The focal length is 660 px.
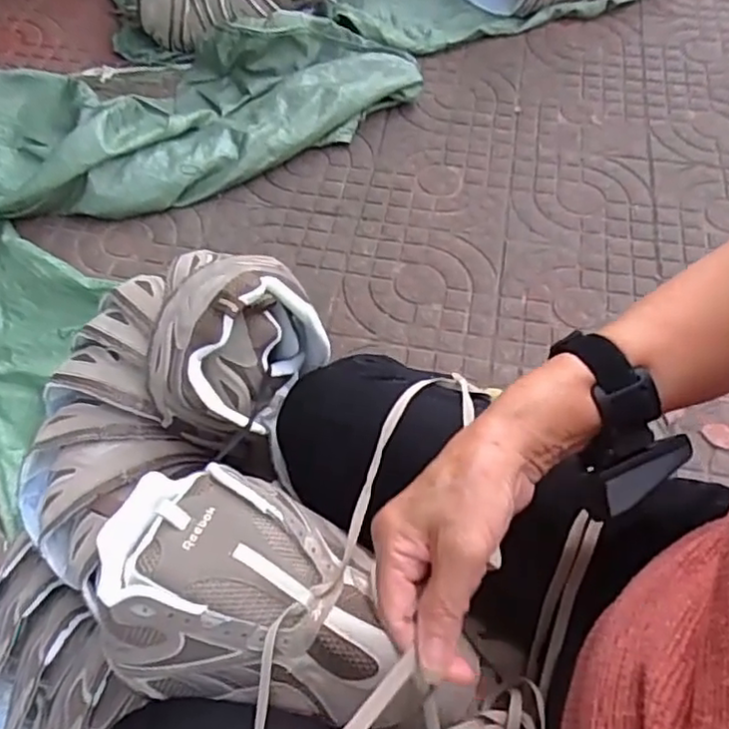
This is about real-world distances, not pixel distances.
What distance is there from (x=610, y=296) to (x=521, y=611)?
0.661m

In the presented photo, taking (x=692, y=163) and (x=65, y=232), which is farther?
(x=692, y=163)

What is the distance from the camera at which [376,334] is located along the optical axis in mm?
990

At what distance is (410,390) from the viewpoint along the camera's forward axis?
530 millimetres

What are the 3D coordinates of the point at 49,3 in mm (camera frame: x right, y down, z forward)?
(-670, -768, 1362)

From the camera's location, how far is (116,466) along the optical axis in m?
0.559

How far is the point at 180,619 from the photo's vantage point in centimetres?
40.9

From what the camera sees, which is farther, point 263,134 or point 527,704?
point 263,134

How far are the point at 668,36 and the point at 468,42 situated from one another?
0.432m

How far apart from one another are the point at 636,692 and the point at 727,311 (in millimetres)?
199

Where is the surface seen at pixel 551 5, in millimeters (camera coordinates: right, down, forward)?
(405, -777, 1411)

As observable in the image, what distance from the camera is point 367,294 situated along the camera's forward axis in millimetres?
1037

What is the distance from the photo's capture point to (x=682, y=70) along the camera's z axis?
4.393ft

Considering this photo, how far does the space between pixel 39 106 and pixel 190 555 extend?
105.6 cm

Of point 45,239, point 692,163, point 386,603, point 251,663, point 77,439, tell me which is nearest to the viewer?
point 386,603

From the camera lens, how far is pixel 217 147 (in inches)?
43.54

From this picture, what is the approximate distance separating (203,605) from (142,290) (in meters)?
0.293

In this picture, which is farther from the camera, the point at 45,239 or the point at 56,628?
the point at 45,239

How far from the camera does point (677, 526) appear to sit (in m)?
0.440

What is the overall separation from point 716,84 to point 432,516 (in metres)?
1.353

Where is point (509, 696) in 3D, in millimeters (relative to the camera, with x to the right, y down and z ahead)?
(100, 230, 466)

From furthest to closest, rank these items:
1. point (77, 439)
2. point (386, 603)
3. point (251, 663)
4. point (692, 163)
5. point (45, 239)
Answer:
1. point (692, 163)
2. point (45, 239)
3. point (77, 439)
4. point (251, 663)
5. point (386, 603)

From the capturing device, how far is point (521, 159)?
1208mm
